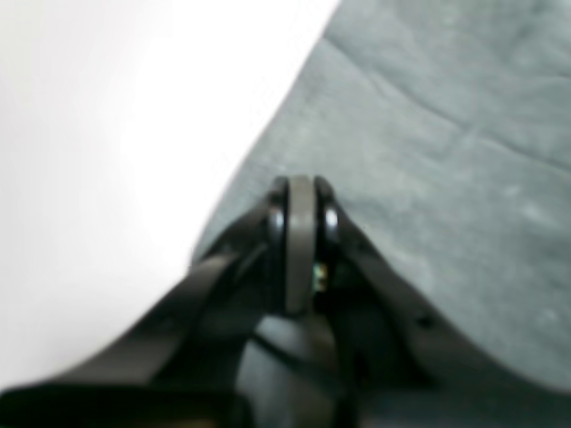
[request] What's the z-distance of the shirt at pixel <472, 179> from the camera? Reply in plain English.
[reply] Looking through the camera, the shirt at pixel <472, 179> is about 121 mm away.
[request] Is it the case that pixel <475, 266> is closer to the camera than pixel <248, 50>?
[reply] Yes.
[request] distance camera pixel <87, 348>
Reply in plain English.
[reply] From where the picture was taken, pixel <87, 348> is about 107 mm away.
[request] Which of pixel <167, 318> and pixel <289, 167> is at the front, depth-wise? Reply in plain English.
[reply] Depth-wise, of pixel <167, 318> and pixel <289, 167>, the nearer is pixel <167, 318>.
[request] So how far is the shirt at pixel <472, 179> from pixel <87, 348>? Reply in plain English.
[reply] From the shirt at pixel <472, 179> to pixel <87, 348> it is 149 mm.
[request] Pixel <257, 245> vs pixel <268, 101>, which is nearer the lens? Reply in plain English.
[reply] Checking pixel <257, 245> against pixel <268, 101>, the one with less depth is pixel <257, 245>.
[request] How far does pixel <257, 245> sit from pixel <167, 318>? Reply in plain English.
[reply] The Euclidean distance from pixel <167, 318> to pixel <257, 245> measures 33 mm.
